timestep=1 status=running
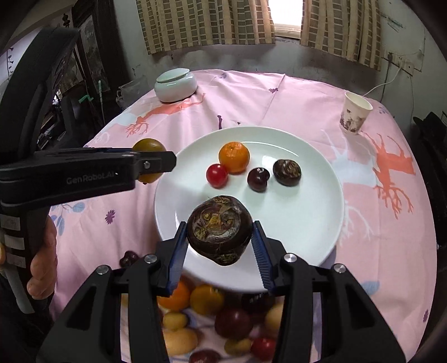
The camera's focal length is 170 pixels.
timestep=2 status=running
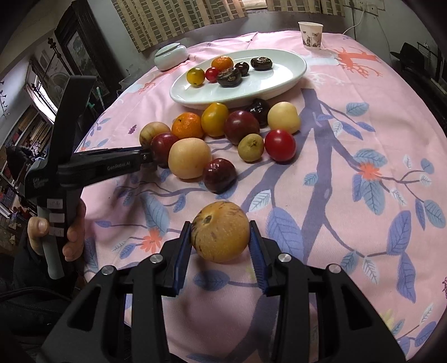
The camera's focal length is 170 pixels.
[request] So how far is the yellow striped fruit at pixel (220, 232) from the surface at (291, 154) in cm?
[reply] 10.1
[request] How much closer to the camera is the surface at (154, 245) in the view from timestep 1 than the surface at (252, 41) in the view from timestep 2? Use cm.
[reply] 23.2
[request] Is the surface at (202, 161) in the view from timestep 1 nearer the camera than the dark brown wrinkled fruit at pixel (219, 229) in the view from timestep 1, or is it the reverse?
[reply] dark brown wrinkled fruit at pixel (219, 229) in the view from timestep 1
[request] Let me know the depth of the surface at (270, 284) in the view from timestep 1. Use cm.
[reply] 6.5
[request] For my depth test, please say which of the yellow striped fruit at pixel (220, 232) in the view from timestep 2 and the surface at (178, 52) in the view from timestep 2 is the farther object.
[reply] surface at (178, 52) in the view from timestep 2
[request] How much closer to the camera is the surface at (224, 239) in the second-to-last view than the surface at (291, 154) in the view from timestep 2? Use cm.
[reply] 5.0
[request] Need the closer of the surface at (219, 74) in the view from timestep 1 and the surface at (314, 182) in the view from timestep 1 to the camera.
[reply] surface at (314, 182) in the view from timestep 1
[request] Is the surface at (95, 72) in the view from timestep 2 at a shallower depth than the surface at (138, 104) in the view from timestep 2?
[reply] No.
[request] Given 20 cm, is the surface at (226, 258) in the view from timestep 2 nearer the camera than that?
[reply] Yes.
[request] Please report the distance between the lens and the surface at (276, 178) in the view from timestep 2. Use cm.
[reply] 15.5
